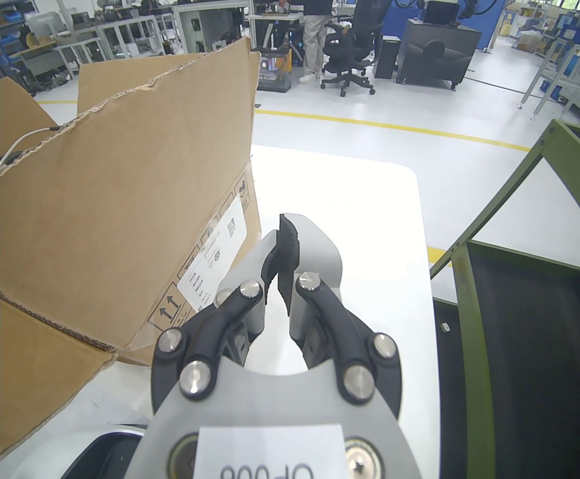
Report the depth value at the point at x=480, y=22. About 295.7 cm from the camera.
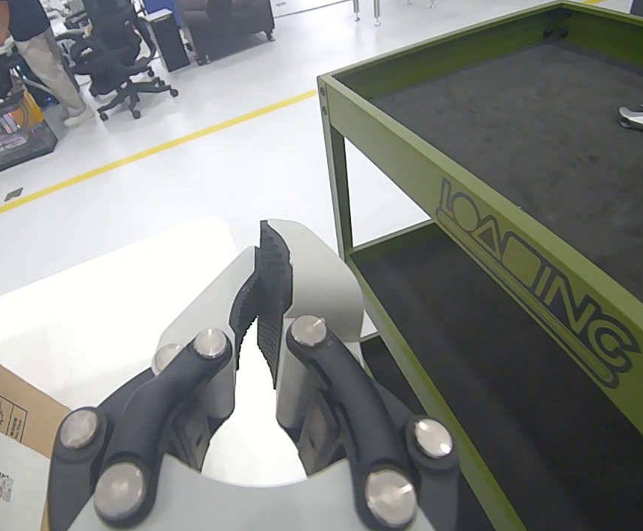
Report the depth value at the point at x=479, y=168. About 35.0 cm from the camera.
